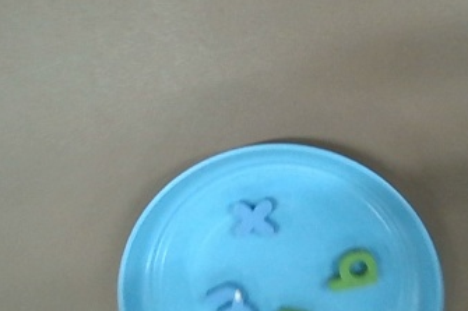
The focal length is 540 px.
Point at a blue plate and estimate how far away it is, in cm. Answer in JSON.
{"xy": [280, 285], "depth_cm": 35.5}
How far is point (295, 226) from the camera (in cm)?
34.6
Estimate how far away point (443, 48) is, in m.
0.326
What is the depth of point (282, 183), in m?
0.337
